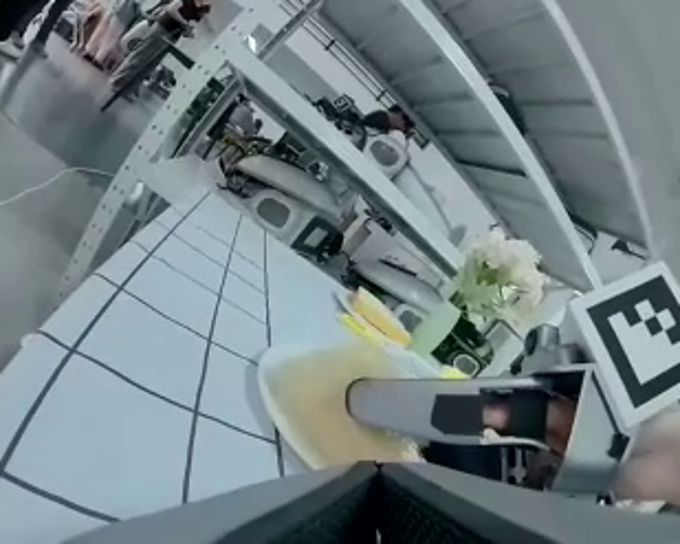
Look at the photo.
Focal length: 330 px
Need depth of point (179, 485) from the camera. I'd say 11.7 cm.
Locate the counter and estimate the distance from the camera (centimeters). (91, 404), 12.1 cm
